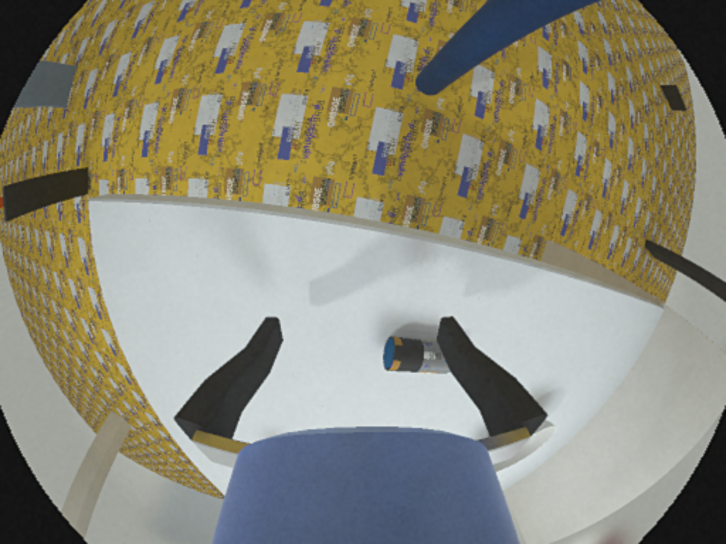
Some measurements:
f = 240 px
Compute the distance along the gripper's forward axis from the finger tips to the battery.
Around 1.0 centimeters

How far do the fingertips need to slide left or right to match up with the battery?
Right by 3.7 centimeters

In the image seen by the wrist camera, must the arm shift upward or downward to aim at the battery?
Down

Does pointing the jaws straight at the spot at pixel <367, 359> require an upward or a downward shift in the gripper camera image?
Down

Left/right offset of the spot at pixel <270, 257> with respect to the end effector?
Left by 5.7 centimeters

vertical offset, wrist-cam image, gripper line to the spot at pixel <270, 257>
Up by 3.8 centimeters

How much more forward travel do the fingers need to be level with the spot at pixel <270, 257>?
Around 2.7 centimeters

